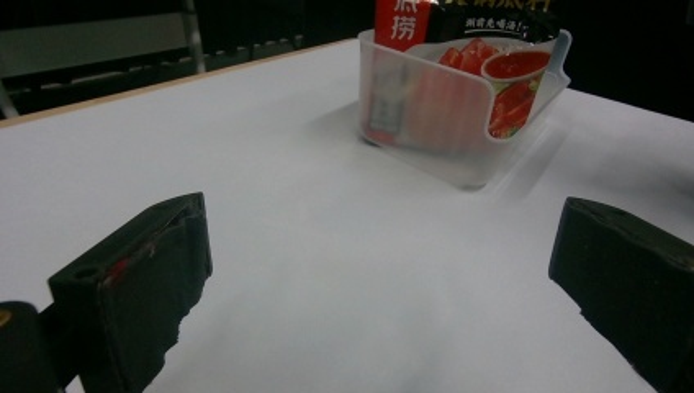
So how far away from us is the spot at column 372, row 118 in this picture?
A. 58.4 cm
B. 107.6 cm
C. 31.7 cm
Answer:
C
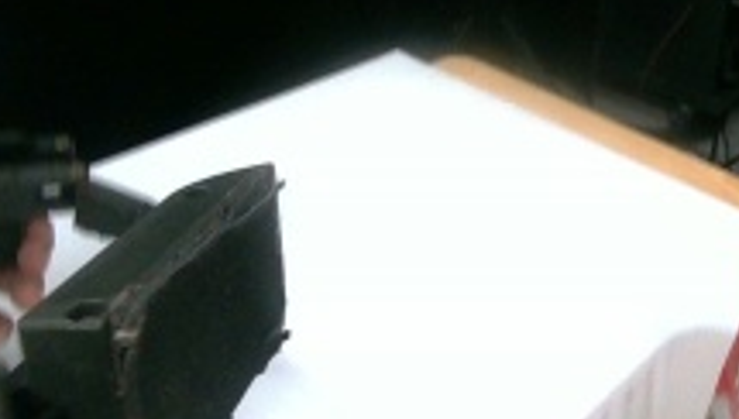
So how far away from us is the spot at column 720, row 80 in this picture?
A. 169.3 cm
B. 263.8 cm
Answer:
A
